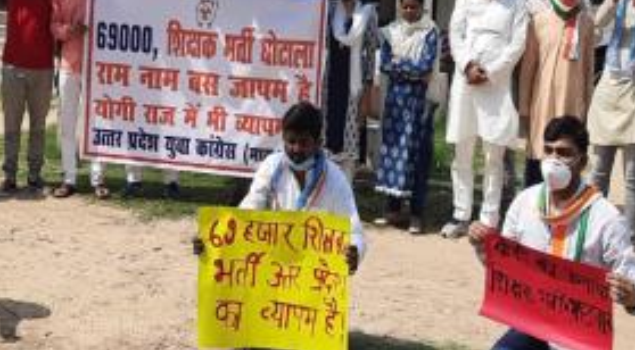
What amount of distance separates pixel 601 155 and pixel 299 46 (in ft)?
6.27

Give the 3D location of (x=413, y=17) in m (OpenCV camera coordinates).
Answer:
(0.61, -1.03, 7.79)

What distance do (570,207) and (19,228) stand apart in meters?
3.85

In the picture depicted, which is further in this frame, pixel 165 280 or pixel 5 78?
pixel 5 78

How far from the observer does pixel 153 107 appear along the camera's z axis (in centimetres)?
754

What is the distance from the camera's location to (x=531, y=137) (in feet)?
24.0

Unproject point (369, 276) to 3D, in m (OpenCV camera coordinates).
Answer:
(0.29, 0.57, 6.83)

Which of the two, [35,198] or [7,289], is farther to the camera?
[35,198]

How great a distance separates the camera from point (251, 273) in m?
5.01

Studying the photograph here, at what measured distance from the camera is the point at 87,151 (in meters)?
7.61

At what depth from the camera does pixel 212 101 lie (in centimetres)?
744

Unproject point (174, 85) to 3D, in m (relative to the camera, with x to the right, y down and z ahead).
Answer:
(-0.91, -0.57, 7.50)

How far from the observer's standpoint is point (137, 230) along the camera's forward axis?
7453 millimetres

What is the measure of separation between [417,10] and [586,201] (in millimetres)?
3299

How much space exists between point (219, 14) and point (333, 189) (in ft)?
8.51

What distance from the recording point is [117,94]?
7.56 m

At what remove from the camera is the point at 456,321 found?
607cm

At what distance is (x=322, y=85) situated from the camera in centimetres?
735

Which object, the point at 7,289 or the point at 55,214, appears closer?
the point at 7,289

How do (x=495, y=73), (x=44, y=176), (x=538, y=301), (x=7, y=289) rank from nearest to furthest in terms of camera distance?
(x=538, y=301), (x=7, y=289), (x=495, y=73), (x=44, y=176)

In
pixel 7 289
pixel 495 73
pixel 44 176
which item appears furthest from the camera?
pixel 44 176

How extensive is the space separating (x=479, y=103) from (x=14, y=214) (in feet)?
10.0

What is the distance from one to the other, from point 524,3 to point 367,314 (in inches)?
94.0
